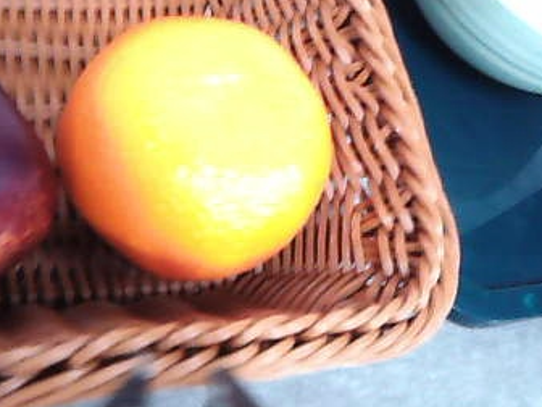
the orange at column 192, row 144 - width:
72 mm
